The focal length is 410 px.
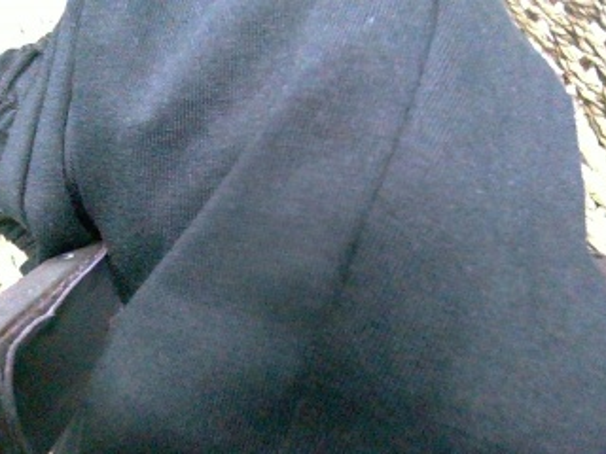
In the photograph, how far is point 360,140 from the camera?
0.063 m

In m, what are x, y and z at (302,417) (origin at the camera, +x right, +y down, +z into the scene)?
(0.000, 0.029, 0.063)

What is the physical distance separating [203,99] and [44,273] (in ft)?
0.142

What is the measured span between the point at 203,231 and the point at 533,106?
58mm

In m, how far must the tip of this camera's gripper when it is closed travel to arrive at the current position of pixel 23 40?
0.125

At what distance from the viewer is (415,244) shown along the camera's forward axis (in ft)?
0.199

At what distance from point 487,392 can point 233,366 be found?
1.41 inches

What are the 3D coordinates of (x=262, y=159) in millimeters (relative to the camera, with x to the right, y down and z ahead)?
(-6, -10, 64)

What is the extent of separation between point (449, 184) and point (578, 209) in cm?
2.4

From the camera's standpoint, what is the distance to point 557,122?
0.233 feet

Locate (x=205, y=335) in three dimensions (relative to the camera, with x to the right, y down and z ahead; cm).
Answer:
(-1.5, 1.6, 6.1)

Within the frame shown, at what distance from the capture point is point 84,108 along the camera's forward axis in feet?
0.246

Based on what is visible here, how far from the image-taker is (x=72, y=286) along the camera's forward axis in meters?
0.070

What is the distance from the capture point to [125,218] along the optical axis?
7.3 cm

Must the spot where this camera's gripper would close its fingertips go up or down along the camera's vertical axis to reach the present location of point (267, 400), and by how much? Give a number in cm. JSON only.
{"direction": "down", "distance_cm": 1.9}

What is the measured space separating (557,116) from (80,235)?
0.299 feet

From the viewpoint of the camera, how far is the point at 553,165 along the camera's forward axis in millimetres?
68

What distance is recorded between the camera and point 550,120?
2.77 inches

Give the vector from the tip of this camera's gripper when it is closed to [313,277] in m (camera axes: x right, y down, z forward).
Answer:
(-0.002, 0.000, -0.051)

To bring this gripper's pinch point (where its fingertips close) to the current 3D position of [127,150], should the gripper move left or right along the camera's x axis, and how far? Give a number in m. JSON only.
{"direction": "left", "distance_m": 0.034}

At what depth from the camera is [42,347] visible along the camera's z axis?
0.200ft
